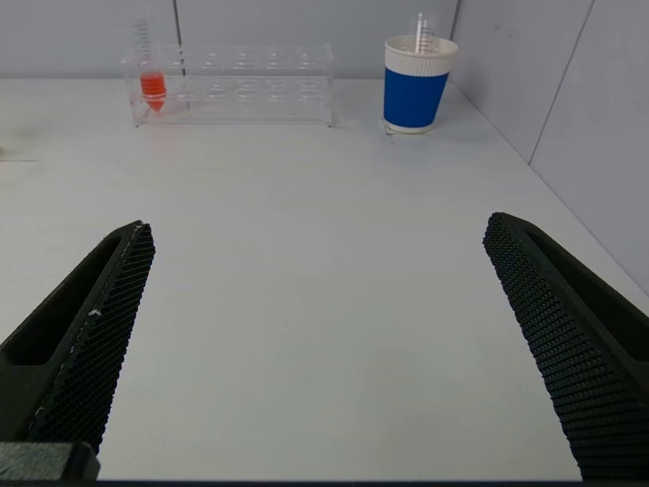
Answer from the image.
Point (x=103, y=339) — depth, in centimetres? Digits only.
9

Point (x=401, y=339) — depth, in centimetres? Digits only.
28

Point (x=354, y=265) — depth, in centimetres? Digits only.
33

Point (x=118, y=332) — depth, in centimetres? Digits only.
10

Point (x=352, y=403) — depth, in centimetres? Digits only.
24

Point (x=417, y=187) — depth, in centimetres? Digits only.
42

